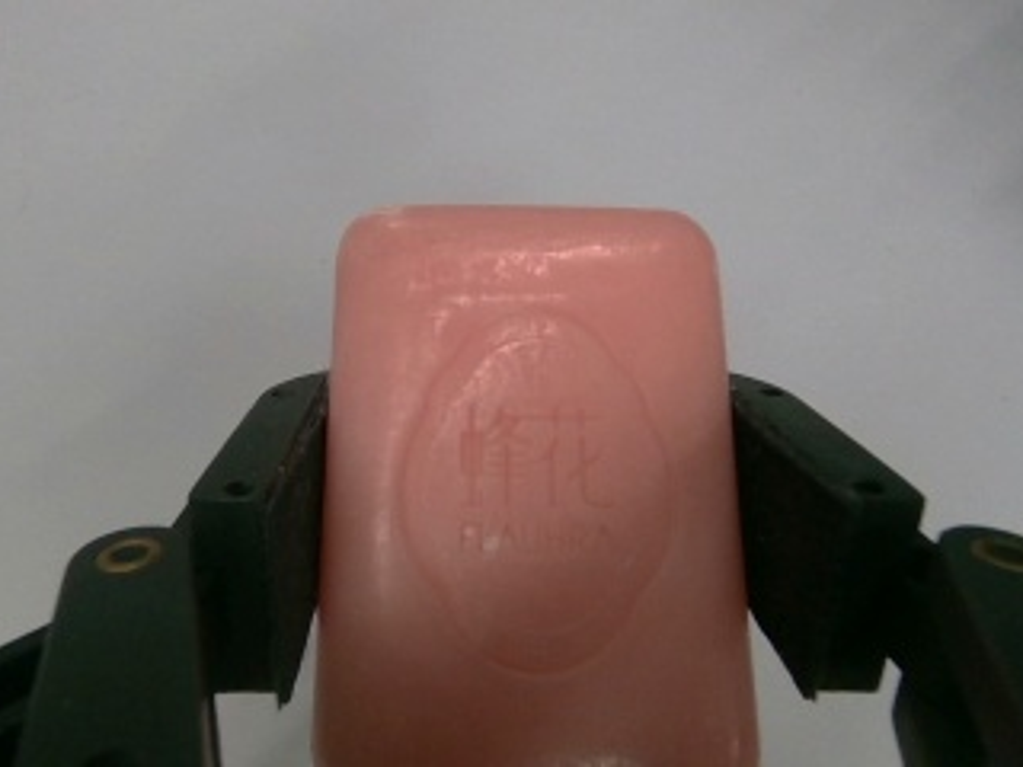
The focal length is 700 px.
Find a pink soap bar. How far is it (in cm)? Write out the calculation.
Position in the image: (532, 643)
Opposite edges: (327, 487), (733, 487)
Span in pixels = 733 - 327 = 406 px
True span ≈ 4.8 cm
Distance = focal length × true span / span in pixels = 700 × 4.8 / 406 = 8.3 cm
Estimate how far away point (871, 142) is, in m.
0.190
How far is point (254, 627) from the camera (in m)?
0.069
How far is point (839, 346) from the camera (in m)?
0.171
